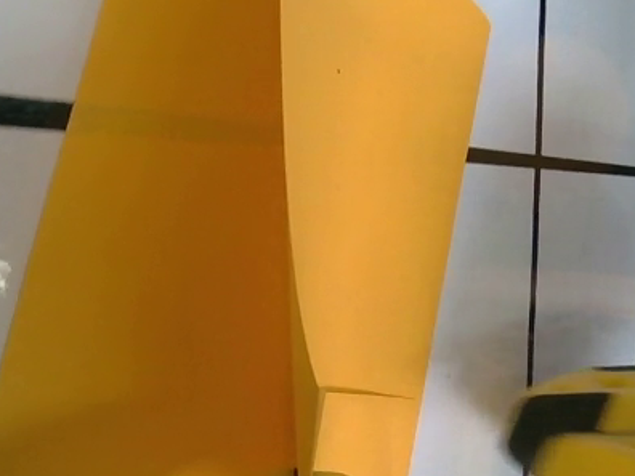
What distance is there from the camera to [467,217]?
6.33 inches

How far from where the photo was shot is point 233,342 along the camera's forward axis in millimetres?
107

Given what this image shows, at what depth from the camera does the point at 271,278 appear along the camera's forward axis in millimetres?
113

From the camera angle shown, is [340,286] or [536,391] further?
[536,391]

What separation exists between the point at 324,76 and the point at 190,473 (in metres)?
0.07

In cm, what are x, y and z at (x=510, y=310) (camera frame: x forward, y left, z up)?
(18.0, -5.4, -2.0)

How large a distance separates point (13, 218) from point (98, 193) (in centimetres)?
1.2

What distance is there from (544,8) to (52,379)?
16.6 centimetres

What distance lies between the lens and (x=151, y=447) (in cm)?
9.6

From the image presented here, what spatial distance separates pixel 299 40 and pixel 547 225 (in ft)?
0.37

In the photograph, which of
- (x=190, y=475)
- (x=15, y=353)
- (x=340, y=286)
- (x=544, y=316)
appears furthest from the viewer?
(x=544, y=316)

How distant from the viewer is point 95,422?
0.293 feet

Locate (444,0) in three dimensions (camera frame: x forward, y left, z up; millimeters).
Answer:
(149, -29, 54)

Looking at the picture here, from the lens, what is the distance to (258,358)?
11.1 centimetres

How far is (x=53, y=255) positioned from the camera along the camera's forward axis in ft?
0.28

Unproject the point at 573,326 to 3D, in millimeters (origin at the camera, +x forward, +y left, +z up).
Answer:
(213, -85, -30)

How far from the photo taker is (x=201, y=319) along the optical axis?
0.10 meters

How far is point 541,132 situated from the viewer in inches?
7.41

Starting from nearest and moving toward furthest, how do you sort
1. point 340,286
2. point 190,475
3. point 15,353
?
point 15,353 → point 190,475 → point 340,286

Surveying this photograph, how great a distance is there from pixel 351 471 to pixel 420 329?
0.04m

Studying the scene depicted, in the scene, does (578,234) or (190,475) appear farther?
(578,234)

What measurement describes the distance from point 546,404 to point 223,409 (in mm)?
82

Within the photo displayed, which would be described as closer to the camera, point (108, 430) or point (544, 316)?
point (108, 430)
